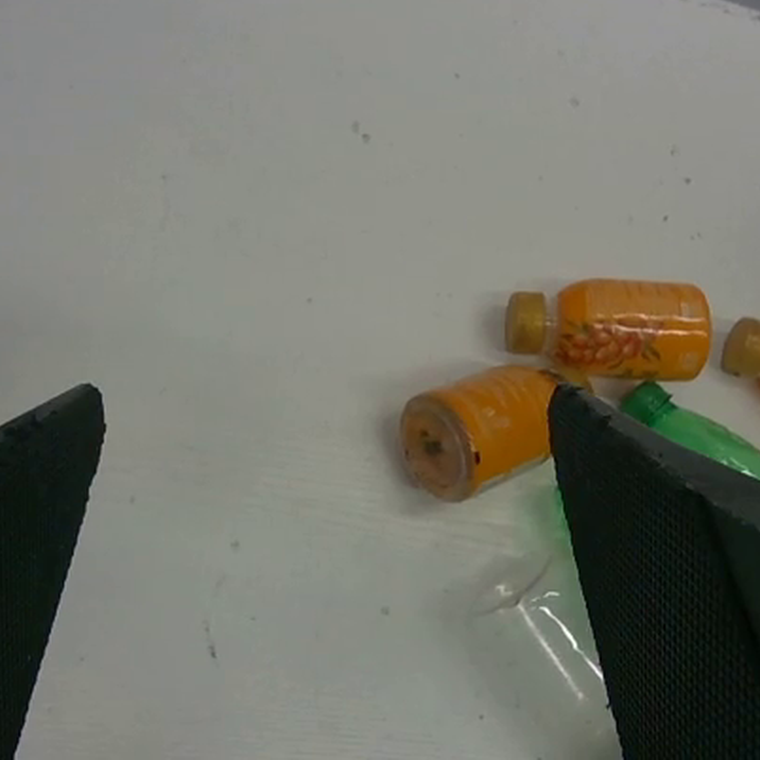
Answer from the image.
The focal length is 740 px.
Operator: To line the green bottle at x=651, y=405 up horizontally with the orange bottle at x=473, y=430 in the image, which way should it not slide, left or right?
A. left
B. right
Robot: B
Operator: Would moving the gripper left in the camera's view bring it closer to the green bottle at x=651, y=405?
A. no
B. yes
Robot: A
